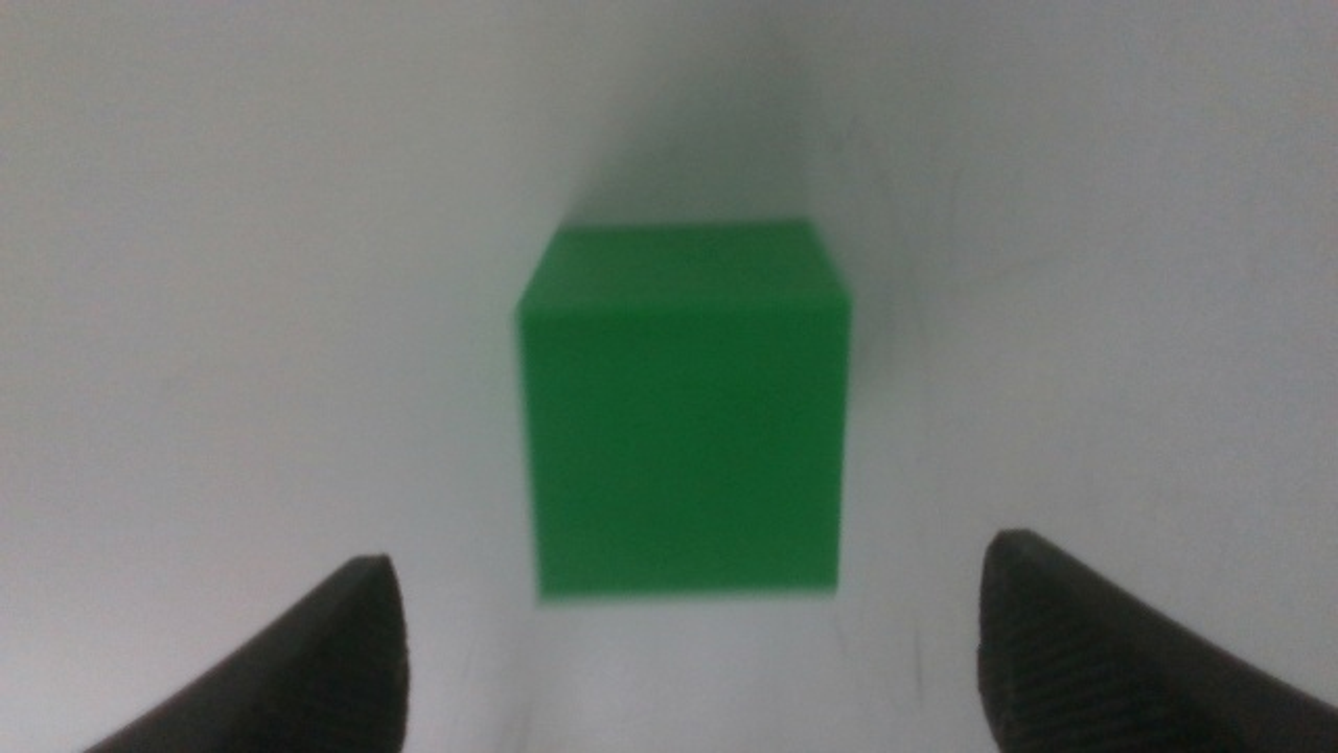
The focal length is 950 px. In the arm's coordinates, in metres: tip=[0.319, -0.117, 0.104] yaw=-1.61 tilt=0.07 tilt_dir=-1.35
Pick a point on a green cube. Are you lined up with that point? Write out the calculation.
Green cube: pixel (686, 408)
Where the gripper would land: (684, 524)
Gap right in the image ~ 0.000 m
Gap up in the image ~ 0.019 m
Image right, in the arm's axes = (cos(yaw), sin(yaw)) = (cos(-1.61), sin(-1.61)) = (-0.039, -0.999)
Image up, in the arm's axes = (-sin(yaw), cos(yaw)) = (0.999, -0.039)
Move = gap right * image right + gap up * image up = 0.000 * (-0.039, -0.999) + 0.019 * (0.999, -0.039) = (0.019, -0.001) m
New position = tip + move = (0.319, -0.117) + (0.019, -0.001) = (0.338, -0.118) m
Distance to move = sqrt(0.019**2 + (-0.001)**2) = 0.019 m
Lined up (within 0.02 m)? 0.019 < 0.02, so yes
